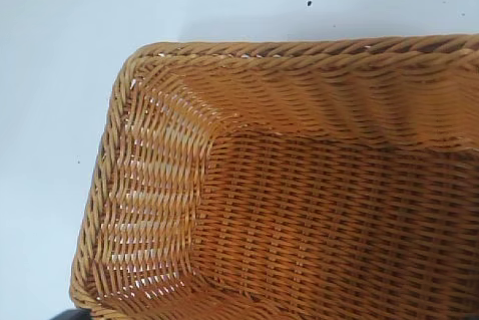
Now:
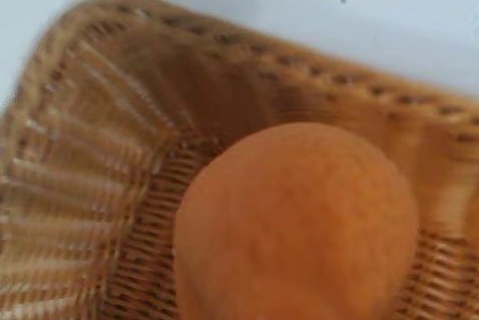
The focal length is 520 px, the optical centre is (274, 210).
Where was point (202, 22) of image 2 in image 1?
[192, 48]
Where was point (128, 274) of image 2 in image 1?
[202, 227]
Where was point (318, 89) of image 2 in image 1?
[255, 64]
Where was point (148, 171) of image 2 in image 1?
[204, 157]
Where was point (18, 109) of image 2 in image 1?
[110, 128]
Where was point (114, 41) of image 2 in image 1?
[154, 76]
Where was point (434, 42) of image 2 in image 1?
[372, 14]
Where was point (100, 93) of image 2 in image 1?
[157, 111]
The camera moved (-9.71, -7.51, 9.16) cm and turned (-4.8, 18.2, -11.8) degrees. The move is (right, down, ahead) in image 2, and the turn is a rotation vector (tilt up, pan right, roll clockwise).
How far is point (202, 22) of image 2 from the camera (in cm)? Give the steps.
Same point in image 1: (192, 48)
Lens distortion: small
Without the rotation = (192, 48) rotated by (4.8, -18.2, 11.8) degrees = (49, -54)
Parallax in x = 49 - 202 = -153 px
Pixels from centre = 49 - 274 = -225 px
Depth = (focal length * move right - pixels from centre * move ahead) / parallax = (520 * (-9.71) - (-225) * 9.16) / (-153) = (-5049.2 - (-2061)) / (-153) = -2988.2 / (-153) = 19.5 cm
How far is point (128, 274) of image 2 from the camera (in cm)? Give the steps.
Same point in image 1: (202, 227)
Lens distortion: small
Without the rotation = (202, 227) rotated by (4.8, -18.2, 11.8) degrees = (23, 148)
Parallax in y = 148 - 274 = -126 px
Pixels from centre = 148 - 210 = -62 px
Depth = (focal length * move down - pixels from centre * move ahead) / parallax = (520 * (-7.51) - (-62) * 9.16) / (-126) = (-3905.2 - (-567.92)) / (-126) = -3337.28 / (-126) = 26.5 cm
